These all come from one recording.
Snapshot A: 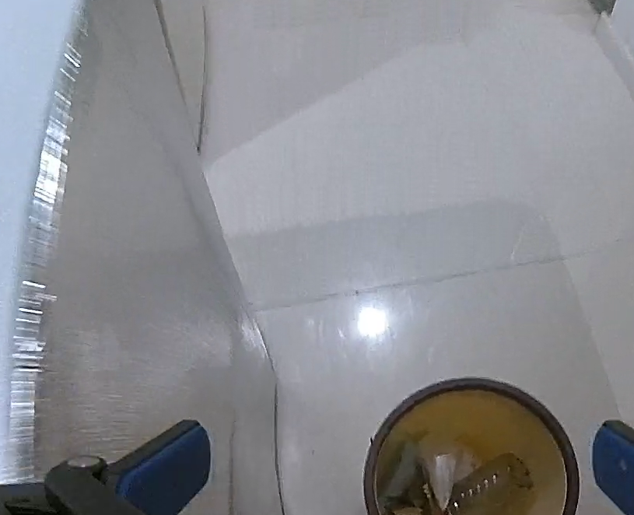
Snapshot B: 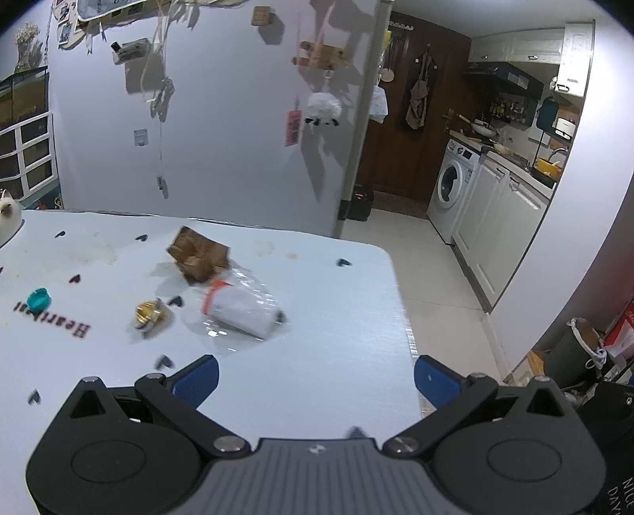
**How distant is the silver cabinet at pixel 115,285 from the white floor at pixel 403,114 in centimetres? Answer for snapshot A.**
Roughly 106.8 cm in a straight line.

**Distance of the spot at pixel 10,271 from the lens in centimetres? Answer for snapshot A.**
It's about 17.9 cm away.

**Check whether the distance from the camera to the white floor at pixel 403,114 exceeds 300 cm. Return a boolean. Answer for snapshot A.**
false

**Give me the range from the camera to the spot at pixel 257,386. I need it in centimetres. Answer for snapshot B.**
Its depth is about 34.3 cm.

